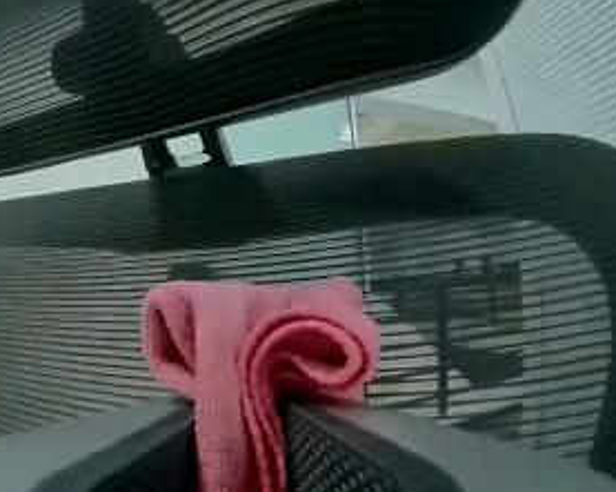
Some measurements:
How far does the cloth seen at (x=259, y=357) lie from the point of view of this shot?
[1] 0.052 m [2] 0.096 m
2
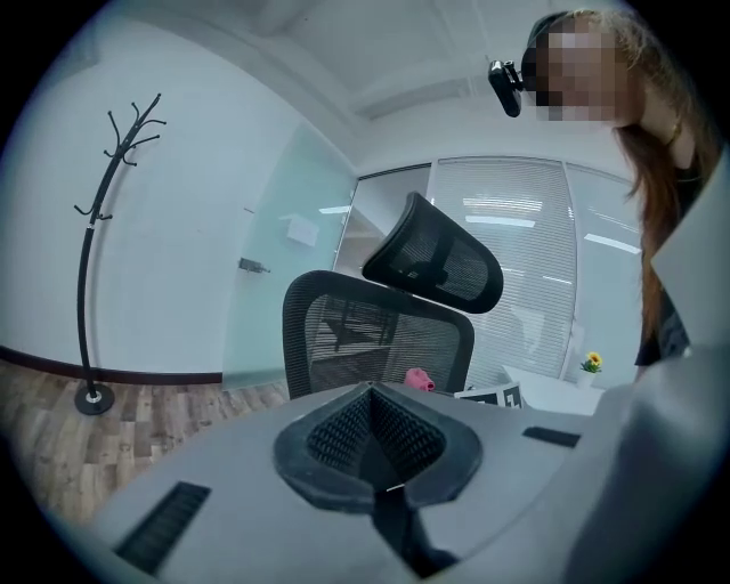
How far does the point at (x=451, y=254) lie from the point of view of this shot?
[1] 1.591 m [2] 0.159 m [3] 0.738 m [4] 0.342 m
4
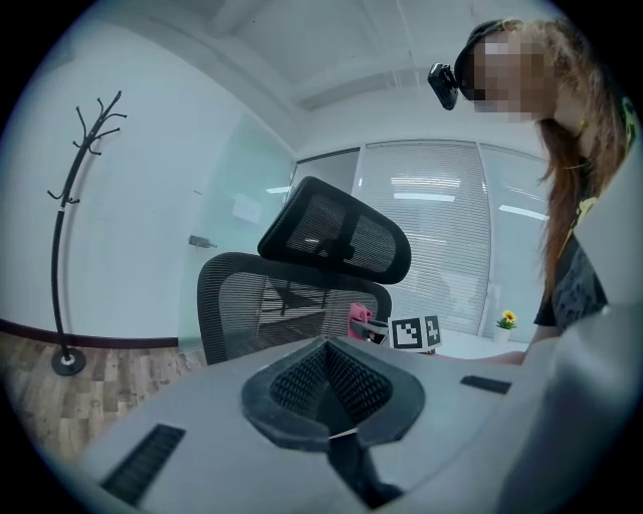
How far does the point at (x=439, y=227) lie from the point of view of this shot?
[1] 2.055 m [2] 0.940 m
2
